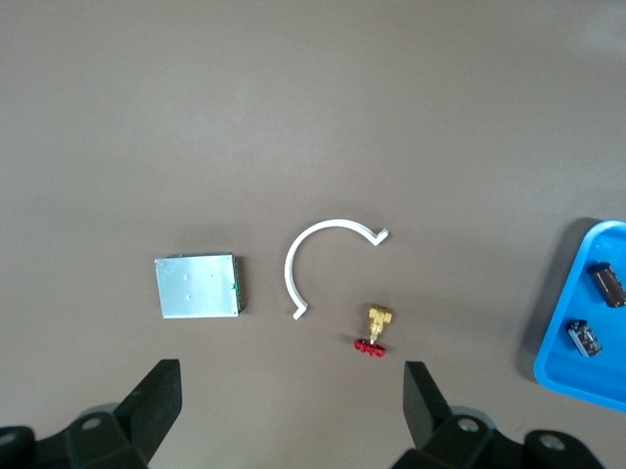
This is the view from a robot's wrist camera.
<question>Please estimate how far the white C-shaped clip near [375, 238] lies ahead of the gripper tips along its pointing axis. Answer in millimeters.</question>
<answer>408</answer>
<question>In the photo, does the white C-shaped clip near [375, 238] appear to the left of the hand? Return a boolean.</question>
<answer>false</answer>
